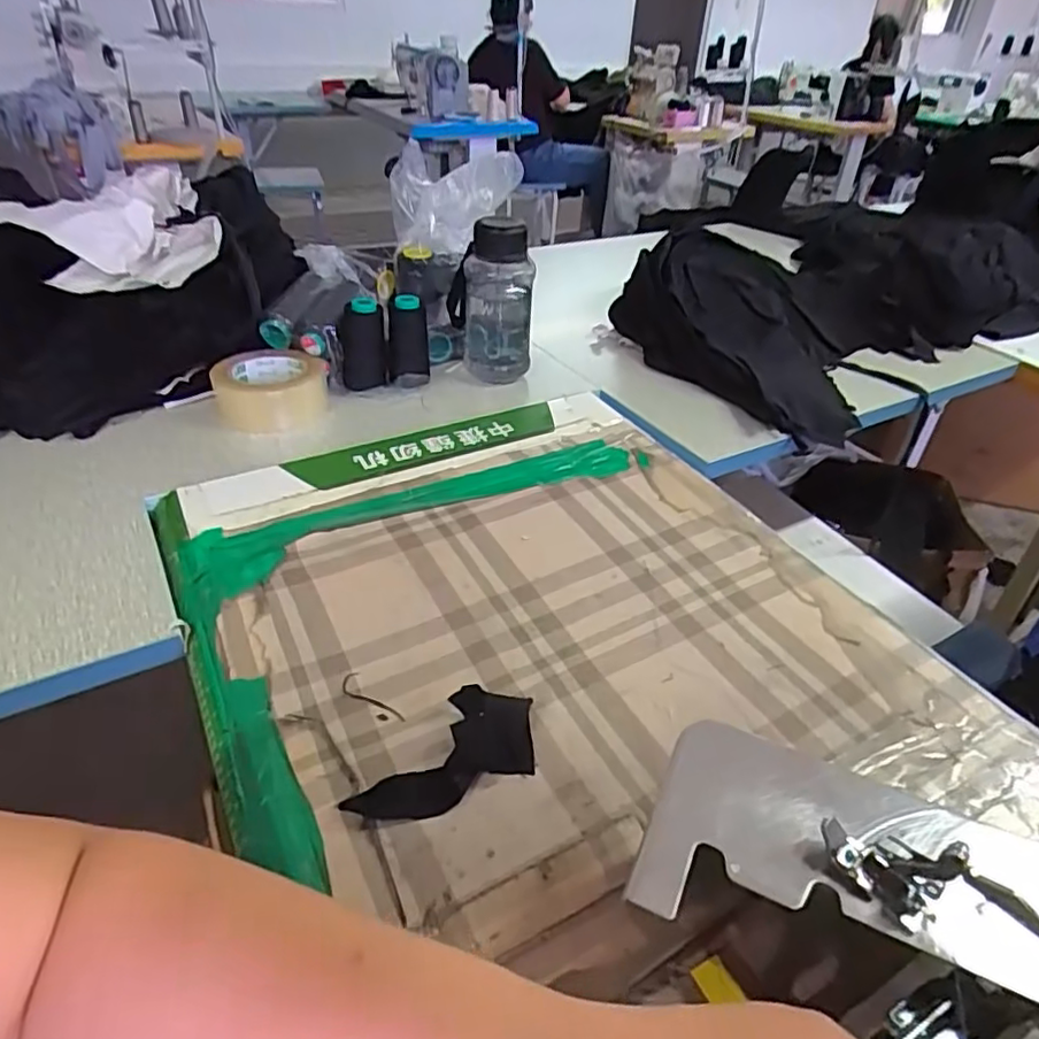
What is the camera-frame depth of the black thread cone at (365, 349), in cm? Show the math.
Edges: (357, 296), (366, 391)
True size across the line of sight ≈ 11.4 cm
Apparent size = √((366 − 357)² + (391 − 296)²) = 95 px
Focal length ≈ 690 px
Distance = focal length × true size / apparent size = 690 × 11.4 / 95 = 82.8 cm
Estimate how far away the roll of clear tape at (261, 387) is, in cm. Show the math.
Edges: (212, 390), (328, 390)
True size across the line of sight ≈ 13.5 cm
Apparent size = 328 − 212 = 116 px
Distance = focal length × true size / apparent size = 690 × 13.5 / 116 = 80.3 cm
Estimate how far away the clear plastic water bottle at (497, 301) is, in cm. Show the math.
Edges: (498, 216), (487, 383)
True size across the line of sight ≈ 21.1 cm
Apparent size = √((498 − 487)² + (383 − 216)²) = 167 px
Distance = focal length × true size / apparent size = 690 × 21.1 / 167 = 87.2 cm
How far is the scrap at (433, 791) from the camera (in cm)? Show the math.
Edges: (338, 805), (530, 720)
True size across the line of sight ≈ 13.4 cm
Apparent size = √((530 − 338)² + (805 − 720)²) = 210 px
Distance = focal length × true size / apparent size = 690 × 13.4 / 210 = 44.0 cm
